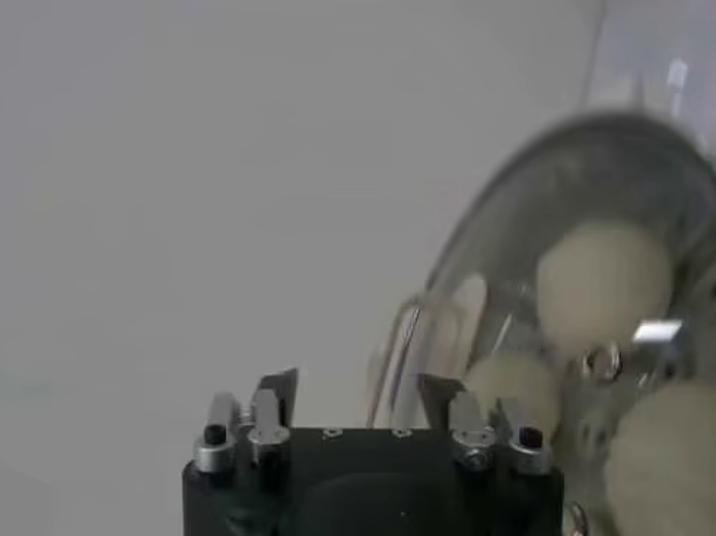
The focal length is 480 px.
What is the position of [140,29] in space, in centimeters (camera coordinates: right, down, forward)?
(-23.9, -26.2, 51.3)

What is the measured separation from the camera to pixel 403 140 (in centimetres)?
60.0

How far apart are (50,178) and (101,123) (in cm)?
7.8

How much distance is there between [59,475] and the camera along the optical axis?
0.448 meters

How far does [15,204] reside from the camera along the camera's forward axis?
46.5cm

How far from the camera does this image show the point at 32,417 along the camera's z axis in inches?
17.70

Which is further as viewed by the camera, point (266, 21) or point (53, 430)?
point (266, 21)

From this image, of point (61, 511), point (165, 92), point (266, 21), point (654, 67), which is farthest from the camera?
point (654, 67)

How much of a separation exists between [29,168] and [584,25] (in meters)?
0.760

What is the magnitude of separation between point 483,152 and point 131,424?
1.726 feet

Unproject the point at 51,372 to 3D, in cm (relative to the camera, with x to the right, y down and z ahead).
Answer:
(-30.5, 10.4, 45.9)

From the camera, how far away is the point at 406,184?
593mm

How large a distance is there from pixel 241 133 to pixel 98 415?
33.4cm

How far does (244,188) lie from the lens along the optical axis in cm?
52.9

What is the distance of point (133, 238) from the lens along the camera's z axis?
491mm

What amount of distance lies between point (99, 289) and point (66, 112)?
188 millimetres

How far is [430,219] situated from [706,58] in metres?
0.375

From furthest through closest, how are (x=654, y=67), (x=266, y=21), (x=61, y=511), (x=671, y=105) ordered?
1. (x=654, y=67)
2. (x=671, y=105)
3. (x=266, y=21)
4. (x=61, y=511)

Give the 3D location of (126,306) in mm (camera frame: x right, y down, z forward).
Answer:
(-240, 40, 483)

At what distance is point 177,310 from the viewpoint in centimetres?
49.4

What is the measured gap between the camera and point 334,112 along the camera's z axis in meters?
0.574

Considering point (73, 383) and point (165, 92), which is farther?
point (165, 92)

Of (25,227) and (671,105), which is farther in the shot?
(671,105)
